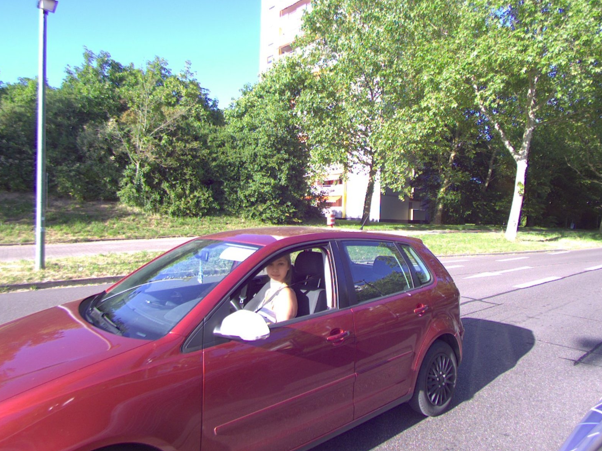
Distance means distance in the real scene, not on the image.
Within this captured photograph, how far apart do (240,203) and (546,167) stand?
36447 millimetres

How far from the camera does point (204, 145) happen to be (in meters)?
22.1

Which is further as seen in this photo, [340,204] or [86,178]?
[340,204]

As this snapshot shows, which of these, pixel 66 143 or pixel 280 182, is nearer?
pixel 66 143

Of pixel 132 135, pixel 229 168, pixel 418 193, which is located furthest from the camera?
pixel 418 193

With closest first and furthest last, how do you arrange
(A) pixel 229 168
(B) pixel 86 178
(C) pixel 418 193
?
(B) pixel 86 178, (A) pixel 229 168, (C) pixel 418 193

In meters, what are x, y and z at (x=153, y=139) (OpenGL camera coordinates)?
(-7.41, 4.15, -18.94)

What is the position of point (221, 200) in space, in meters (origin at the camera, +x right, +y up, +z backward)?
(-4.57, 1.37, -21.82)

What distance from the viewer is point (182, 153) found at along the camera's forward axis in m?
21.7

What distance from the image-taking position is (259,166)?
22109 mm

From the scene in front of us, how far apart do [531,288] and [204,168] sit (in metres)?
17.3

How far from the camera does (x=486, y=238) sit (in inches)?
831

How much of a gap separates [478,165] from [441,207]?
8.37 meters

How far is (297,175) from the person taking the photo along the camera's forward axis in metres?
24.1

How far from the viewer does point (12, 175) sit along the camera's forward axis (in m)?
17.5

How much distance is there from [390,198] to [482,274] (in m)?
36.1

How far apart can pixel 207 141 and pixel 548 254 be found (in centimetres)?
1866

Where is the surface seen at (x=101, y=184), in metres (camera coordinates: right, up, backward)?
(-10.18, 2.00, -19.22)

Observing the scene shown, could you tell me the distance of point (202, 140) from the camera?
22.9m

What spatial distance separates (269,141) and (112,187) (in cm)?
896

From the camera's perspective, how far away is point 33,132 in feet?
60.8

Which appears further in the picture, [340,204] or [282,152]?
[340,204]

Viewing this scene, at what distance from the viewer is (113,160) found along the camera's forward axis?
19567 mm
